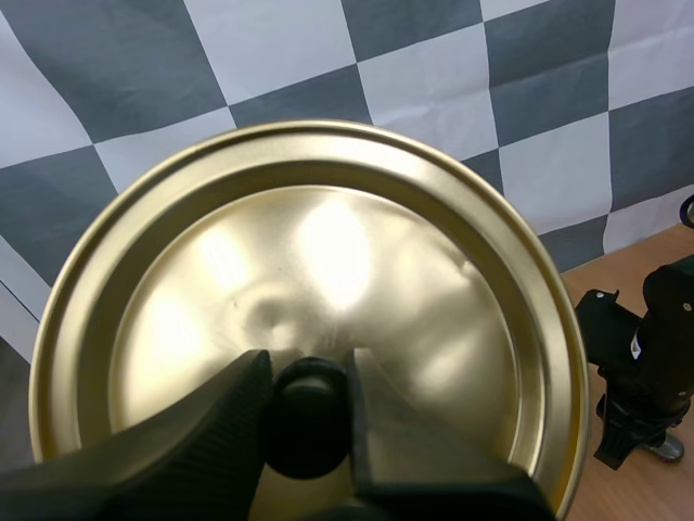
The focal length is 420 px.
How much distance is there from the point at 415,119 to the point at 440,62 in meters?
0.071

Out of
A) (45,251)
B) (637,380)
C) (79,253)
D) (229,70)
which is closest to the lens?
(79,253)

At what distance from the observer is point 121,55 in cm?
43.1

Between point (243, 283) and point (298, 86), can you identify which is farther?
point (298, 86)

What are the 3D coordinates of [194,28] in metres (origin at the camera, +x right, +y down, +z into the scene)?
(-0.166, -0.240, 0.434)

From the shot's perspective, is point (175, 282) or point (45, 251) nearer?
point (175, 282)

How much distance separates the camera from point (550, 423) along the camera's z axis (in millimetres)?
136

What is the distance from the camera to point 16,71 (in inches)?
16.57

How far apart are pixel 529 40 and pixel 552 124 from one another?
0.114 meters

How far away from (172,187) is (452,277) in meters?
0.101

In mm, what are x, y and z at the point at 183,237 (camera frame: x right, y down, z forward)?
(-61, -8, 150)

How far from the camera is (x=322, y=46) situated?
467 millimetres

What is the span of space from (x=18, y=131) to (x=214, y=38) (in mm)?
230

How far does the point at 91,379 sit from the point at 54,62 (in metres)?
0.428

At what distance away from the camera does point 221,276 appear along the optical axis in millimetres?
147

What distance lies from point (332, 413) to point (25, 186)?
1.720 ft

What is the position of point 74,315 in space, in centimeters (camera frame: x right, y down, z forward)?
(-9.3, 1.9, 13.9)

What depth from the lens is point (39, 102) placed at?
0.435 meters

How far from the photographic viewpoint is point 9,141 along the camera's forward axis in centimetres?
44.5

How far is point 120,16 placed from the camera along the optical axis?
0.417m

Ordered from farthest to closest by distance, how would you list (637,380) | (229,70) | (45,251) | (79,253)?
(45,251), (229,70), (637,380), (79,253)

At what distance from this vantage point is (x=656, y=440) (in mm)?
409

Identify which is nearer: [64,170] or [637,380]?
[637,380]
